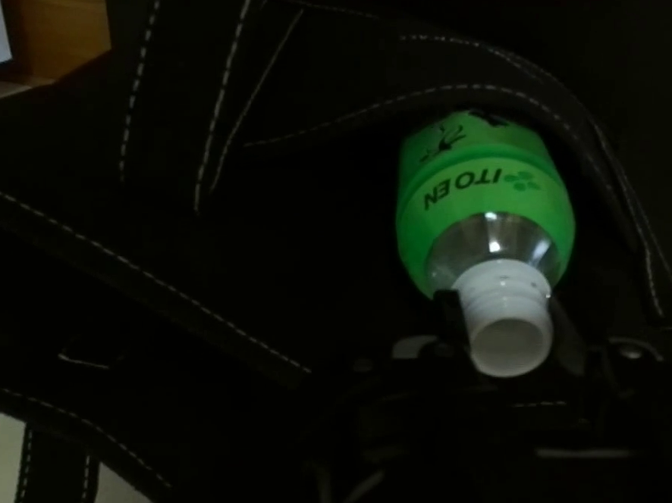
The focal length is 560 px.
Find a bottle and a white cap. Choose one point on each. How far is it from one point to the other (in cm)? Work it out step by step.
Bottle: pixel (485, 220), depth ≈ 17.5 cm
White cap: pixel (503, 287), depth ≈ 16.0 cm
Difference in the image plane ≈ 2.1 cm
Depth difference = 17.5 - 16.0 = 1.5 cm
Distance = √(difference in the image plane² + depth difference²) = √(2.1² + 1.5²) = 2.6 cm
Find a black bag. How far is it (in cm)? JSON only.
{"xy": [152, 198], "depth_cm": 18.5}
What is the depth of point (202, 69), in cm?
17.2
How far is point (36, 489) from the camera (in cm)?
22.3
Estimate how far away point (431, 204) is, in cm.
18.8
